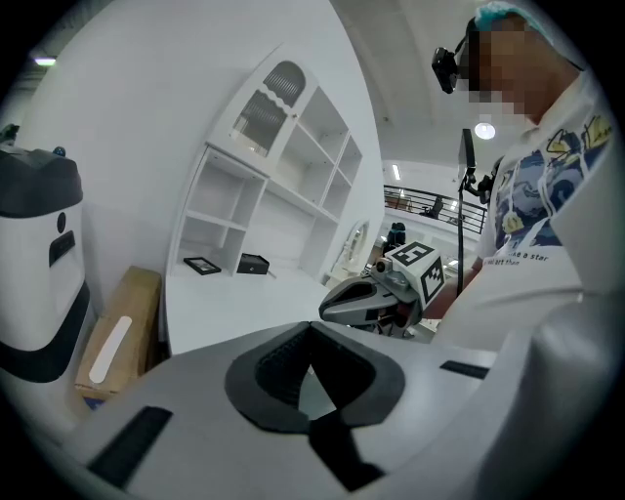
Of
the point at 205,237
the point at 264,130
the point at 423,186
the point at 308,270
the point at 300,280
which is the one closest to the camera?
the point at 264,130

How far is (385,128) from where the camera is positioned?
3674mm

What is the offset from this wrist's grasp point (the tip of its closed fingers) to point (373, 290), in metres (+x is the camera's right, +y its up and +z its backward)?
(0.082, -0.006, -0.093)

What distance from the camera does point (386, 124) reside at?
3.566 metres

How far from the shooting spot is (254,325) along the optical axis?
1.361ft

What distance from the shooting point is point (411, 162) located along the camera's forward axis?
419.3 centimetres

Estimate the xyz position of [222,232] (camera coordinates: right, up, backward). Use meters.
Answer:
(-0.500, 0.095, -0.747)

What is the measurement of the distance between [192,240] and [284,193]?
559 mm

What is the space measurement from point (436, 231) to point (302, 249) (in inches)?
168.07

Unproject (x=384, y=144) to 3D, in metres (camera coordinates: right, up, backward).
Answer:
(2.440, 3.572, -4.047)

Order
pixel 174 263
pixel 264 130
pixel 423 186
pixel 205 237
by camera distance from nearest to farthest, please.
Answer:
1. pixel 174 263
2. pixel 264 130
3. pixel 205 237
4. pixel 423 186

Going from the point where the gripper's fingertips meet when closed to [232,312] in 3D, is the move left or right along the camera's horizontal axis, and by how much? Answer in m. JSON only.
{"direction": "left", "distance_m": 0.268}

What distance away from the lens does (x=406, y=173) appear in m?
4.405

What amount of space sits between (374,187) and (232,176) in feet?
5.988

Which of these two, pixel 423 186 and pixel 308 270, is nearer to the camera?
pixel 308 270

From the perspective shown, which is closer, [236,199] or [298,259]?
[236,199]

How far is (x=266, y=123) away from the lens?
48.8 cm

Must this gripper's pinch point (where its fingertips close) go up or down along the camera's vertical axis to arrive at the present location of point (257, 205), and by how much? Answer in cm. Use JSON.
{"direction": "up", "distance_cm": 24.8}

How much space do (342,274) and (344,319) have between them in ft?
5.301

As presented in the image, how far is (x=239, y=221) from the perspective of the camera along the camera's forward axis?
2.216ft

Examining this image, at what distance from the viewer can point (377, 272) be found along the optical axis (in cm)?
23.3

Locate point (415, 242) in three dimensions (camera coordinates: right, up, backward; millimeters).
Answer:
(187, 13, -234)

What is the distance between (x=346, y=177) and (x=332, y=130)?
37.4cm

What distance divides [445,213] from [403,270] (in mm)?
5432

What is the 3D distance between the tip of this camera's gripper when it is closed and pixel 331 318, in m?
0.072

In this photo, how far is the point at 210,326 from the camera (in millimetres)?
326

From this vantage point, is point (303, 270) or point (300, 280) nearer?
point (300, 280)
